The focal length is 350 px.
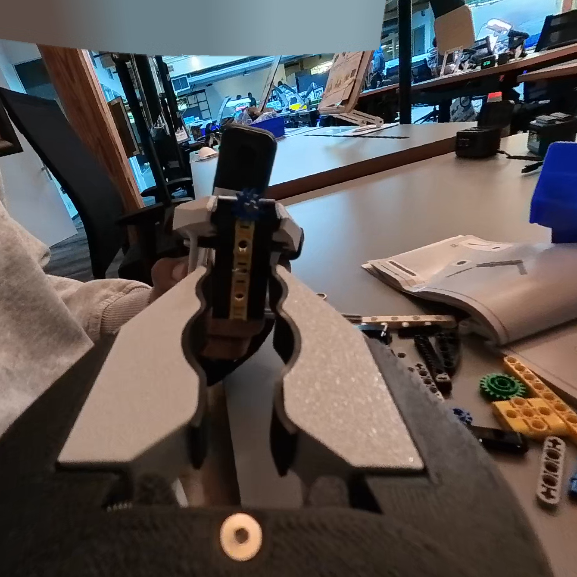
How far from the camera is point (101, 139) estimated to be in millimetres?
1606

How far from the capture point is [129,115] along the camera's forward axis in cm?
192.9

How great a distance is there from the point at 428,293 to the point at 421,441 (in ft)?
0.84

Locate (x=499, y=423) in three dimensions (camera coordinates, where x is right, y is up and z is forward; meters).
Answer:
(0.115, -0.076, 0.210)

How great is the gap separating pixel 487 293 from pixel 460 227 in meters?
0.21

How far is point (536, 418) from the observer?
0.661 ft

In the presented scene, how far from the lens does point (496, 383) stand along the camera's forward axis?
8.90 inches

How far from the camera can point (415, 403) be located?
79 millimetres

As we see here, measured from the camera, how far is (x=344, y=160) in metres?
0.88

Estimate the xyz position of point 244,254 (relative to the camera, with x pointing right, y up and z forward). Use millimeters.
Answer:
(-20, 14, 145)

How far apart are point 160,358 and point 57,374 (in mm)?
191

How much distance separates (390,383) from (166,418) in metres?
0.05

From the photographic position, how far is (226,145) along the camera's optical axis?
27.5 centimetres

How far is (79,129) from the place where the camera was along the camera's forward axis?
156.5cm

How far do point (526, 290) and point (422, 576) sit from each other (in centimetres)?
27.1

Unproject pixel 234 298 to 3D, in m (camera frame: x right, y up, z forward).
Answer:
(-0.025, -0.005, 0.150)

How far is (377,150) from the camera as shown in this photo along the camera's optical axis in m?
0.91
